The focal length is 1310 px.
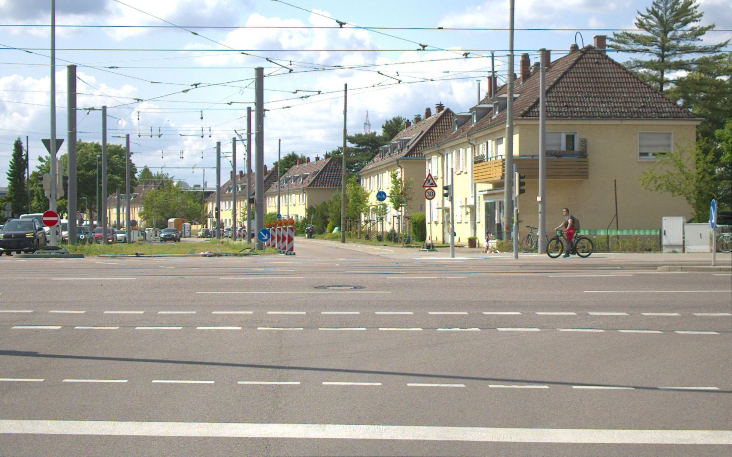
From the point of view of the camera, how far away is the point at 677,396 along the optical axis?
35.3 ft

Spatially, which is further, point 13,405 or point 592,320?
point 592,320

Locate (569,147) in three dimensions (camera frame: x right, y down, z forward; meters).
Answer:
(9.95, -3.69, 63.07)

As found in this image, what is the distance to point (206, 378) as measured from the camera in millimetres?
11283

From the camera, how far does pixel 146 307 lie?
17691mm

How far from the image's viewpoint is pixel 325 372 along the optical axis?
38.4ft

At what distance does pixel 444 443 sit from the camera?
8.58 m

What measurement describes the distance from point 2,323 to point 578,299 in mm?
8309

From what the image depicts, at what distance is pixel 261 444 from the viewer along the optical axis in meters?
8.28

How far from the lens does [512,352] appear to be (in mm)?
13426

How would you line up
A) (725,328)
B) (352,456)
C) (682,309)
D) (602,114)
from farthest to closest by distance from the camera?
(602,114), (682,309), (725,328), (352,456)

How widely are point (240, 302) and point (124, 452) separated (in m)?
10.4

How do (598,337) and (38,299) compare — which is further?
(38,299)

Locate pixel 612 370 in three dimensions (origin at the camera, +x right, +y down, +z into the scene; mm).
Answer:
(2335, 1367, 12244)

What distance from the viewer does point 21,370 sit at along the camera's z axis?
1162 centimetres

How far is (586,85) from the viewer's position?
6441cm

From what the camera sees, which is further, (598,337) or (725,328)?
(725,328)

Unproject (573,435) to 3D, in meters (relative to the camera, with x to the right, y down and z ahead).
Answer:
(1.44, 1.44, 8.94)

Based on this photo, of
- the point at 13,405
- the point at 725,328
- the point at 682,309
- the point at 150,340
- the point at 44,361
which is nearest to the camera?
the point at 13,405

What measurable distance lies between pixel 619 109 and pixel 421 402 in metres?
55.1

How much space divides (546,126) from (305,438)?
2182 inches

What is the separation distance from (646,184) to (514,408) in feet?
180

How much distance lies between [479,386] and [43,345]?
16.4 ft
